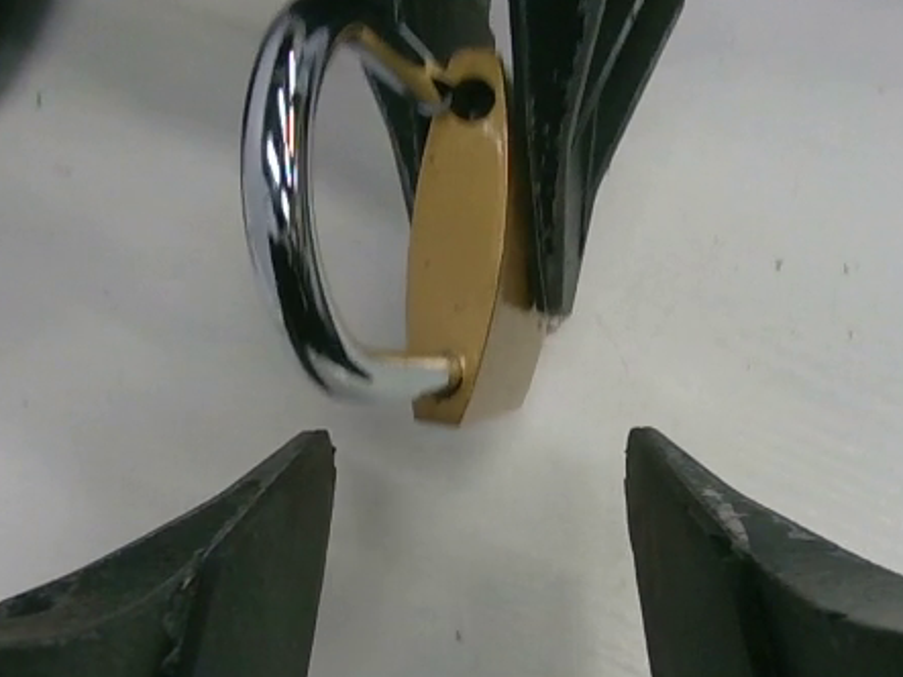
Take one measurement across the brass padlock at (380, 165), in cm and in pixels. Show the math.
True size ≈ 5.7 cm
Opposite edges: (362, 2), (408, 399)
Size in pixels = √((408 - 362)² + (399 - 2)²) = 400 px
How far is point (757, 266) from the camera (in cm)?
23.7
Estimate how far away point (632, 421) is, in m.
0.209
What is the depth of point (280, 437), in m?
0.205
